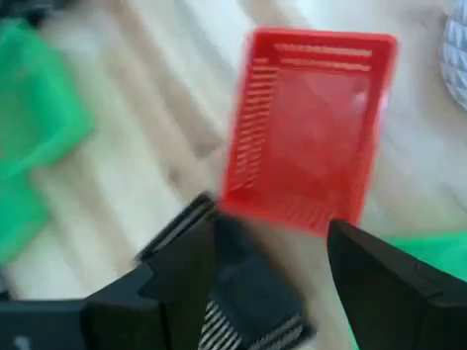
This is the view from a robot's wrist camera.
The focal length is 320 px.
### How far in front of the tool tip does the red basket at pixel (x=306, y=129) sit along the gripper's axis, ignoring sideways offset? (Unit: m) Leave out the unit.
0.209

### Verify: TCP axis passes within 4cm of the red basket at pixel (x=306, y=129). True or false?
false

